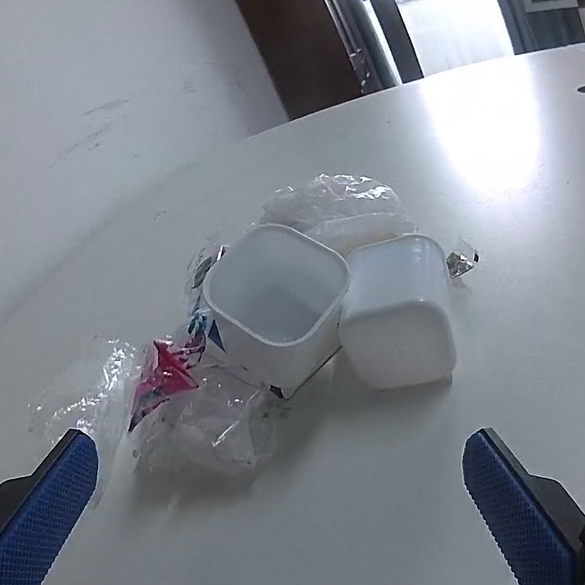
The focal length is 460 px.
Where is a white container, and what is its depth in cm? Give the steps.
Position in the image: (276, 292)
Edge pixels: (239, 363), (316, 242)
Size in pixels = √((316 − 239)² + (363 − 242)²) = 143 px
Physical size ≈ 7.3 cm
Distance = focal length × physical size / size in pixels = 460 × 7.3 / 143 = 23.5 cm
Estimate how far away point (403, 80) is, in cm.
293.2
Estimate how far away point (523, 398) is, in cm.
19.5
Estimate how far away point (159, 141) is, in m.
1.32
